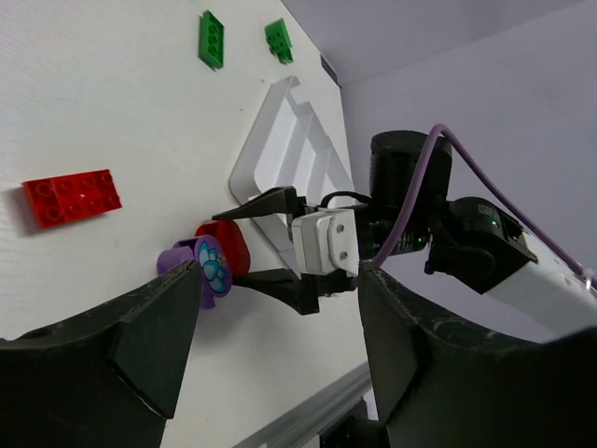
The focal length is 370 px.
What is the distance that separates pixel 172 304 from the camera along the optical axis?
0.373 feet

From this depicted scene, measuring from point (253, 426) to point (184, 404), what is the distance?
0.117 metres

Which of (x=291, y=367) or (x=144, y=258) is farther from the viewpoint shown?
(x=291, y=367)

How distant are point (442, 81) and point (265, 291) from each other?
76.7 cm

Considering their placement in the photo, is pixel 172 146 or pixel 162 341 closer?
pixel 162 341

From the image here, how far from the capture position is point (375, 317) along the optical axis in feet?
0.380

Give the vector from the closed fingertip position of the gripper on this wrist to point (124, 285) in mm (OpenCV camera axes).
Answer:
(-131, 30, 147)

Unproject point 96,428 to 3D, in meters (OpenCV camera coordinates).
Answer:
(-0.040, 0.041, 0.074)

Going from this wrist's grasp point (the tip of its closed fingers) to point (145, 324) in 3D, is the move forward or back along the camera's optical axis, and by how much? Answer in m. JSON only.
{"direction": "back", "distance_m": 0.055}

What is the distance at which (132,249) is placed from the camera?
1.016 feet

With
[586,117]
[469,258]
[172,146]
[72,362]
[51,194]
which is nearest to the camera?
[72,362]

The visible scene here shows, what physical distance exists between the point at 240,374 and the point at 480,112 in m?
0.773

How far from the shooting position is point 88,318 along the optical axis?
8.5 cm

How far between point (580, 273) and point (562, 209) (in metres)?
0.477

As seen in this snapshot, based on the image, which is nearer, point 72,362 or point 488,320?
point 72,362

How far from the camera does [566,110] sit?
0.749 meters

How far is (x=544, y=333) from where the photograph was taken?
719mm

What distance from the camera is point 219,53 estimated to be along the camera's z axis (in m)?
0.460

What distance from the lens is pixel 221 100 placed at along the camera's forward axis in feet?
1.514

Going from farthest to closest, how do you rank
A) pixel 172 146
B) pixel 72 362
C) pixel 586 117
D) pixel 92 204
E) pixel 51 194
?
pixel 586 117
pixel 172 146
pixel 92 204
pixel 51 194
pixel 72 362

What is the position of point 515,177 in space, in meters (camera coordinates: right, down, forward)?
(0.481, -0.107, 0.779)

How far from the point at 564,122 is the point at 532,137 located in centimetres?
6.2

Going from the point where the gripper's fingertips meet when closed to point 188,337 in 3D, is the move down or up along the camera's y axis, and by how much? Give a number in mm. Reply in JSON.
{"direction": "down", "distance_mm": 23}

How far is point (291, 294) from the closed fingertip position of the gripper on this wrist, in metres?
0.188

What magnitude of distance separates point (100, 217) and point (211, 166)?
159 millimetres

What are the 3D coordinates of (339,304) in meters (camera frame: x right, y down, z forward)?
(0.090, 0.145, 0.691)

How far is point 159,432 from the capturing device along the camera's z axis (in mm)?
105
